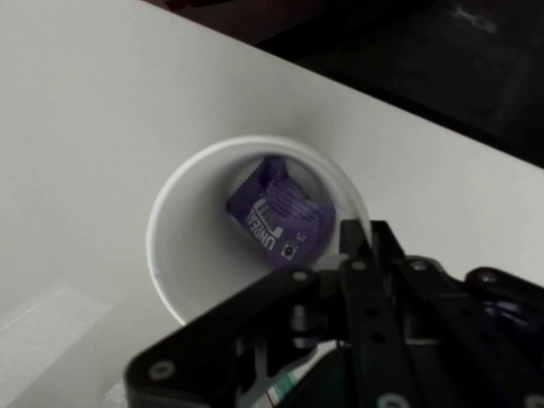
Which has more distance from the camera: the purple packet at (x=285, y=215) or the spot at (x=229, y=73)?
spot at (x=229, y=73)

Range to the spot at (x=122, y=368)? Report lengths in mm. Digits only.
309

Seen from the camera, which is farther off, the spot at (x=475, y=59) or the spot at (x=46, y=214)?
spot at (x=475, y=59)

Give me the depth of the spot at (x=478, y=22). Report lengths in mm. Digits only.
1082

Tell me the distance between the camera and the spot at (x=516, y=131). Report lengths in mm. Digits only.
1114

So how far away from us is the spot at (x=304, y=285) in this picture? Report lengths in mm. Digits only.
115

